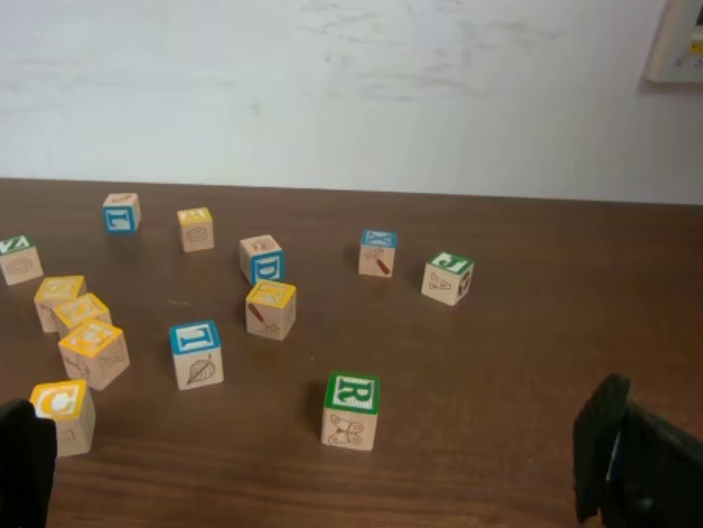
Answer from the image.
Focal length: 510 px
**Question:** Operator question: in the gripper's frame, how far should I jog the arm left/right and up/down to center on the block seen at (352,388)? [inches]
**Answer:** 1.4 in to the right, 5.0 in down

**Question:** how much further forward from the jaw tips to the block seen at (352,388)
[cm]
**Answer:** ~16.2 cm

